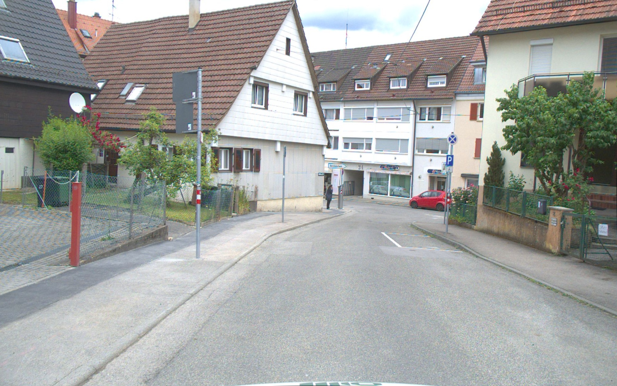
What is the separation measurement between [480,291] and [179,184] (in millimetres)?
13689

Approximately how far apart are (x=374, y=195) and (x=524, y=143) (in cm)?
3420

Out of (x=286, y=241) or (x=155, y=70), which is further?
(x=155, y=70)

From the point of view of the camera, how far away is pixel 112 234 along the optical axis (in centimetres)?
1153

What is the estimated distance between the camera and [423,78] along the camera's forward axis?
4786 cm

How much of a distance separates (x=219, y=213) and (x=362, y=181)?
3769 cm

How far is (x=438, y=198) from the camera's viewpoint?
4191 cm

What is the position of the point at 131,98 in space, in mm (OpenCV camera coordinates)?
(-9480, -4516, 26989)

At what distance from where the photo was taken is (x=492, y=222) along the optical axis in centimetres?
1930

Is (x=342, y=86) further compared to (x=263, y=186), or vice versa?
(x=342, y=86)

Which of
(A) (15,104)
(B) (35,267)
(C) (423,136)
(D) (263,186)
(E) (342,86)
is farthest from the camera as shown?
(E) (342,86)

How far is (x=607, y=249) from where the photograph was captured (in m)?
14.0

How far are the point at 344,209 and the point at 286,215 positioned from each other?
1323 cm

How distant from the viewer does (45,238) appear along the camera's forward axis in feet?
34.5

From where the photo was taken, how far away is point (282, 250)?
13.3 m

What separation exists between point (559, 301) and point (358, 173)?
153 ft

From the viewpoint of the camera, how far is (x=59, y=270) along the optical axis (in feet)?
26.4

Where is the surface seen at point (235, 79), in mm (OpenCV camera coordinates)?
(-3640, -4850, 24014)

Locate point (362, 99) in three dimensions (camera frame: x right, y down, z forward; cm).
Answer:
(471, -837, 5040)

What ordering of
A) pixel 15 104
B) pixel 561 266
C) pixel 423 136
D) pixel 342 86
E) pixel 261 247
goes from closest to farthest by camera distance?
1. pixel 561 266
2. pixel 261 247
3. pixel 15 104
4. pixel 423 136
5. pixel 342 86

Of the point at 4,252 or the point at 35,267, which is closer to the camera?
the point at 35,267

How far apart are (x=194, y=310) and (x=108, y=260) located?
11.2ft

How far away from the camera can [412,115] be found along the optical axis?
154 ft
